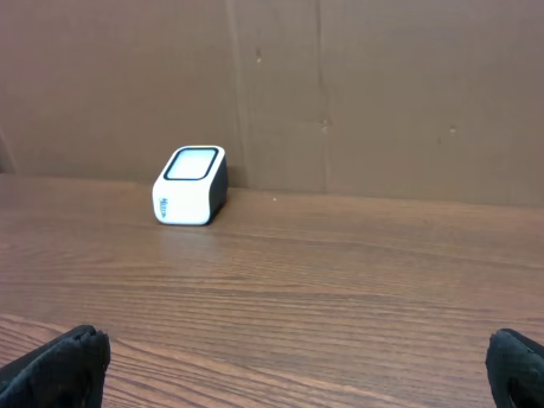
**Question:** Which of the spot at pixel (487, 233) and the spot at pixel (467, 197) is at the greater distance from the camera?
**Answer:** That would be the spot at pixel (467, 197).

**Question:** Estimate the distance between the camera and the spot at pixel (333, 121). In cm, please.
**Answer:** Looks like 60 cm.

**Question:** Length of the straight line joining the spot at pixel (333, 121) and the spot at pixel (58, 37) in cm?
**Answer:** roughly 54 cm

**Question:** Less than 160 cm between the lens and the spot at pixel (58, 37)? True or false?
**Answer:** true

**Question:** How much distance separates the camera from the spot at pixel (273, 238) in cm?
**Answer:** About 53 cm.

**Question:** I want to know how far the spot at pixel (43, 256) is from the camera. In cm, please.
**Answer:** It's about 54 cm away.

